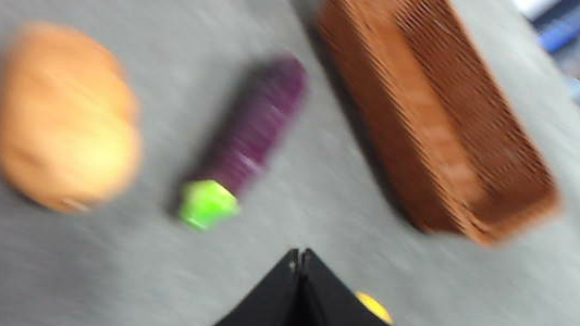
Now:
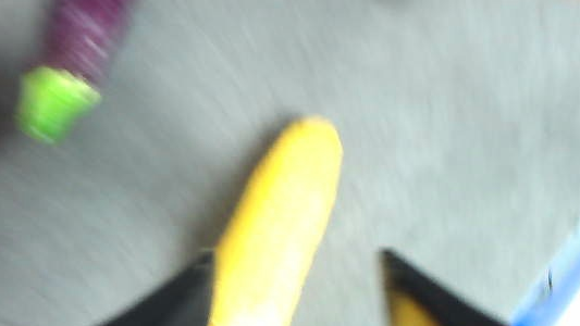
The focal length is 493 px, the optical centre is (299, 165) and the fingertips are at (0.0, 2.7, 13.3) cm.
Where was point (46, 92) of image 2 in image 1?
[208, 195]
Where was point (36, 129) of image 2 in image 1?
[193, 220]
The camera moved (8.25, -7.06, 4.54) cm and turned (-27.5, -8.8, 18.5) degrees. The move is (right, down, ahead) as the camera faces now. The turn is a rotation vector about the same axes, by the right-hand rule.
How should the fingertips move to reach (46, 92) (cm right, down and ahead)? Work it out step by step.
In image 1: (208, 195)
Lens distortion: small
Corrected for the turn = (208, 195) rotated by (27.5, 8.8, -18.5) degrees = (256, -31)
Disparity in x = 256 − 46 = 210 px
Pixels from centre = 256 − 299 = -43 px
Depth = (focal length × move right − pixels from centre × move ahead) ÷ disparity = (493 × 8.25 − (-43) × 4.54) ÷ 210 = (4067.25 − (-195.22)) ÷ 210 = 4262.47 ÷ 210 = 20.3 cm
Right of the camera = (x − centre x) × depth ÷ focal length = (46 − 299) × 20.3 ÷ 493 = -10.4 cm
Down from the camera = (y − centre y) × depth ÷ focal length = (92 − 165) × 20.3 ÷ 493 = -3.0 cm
Offset = (right, down, depth) − fingertips = (-10.4, -3.0, 20.3) − (0.0, 2.7, 13.3) = (-10.4, -5.7, 7.0) cm
Is that point where the fingertips would close? no
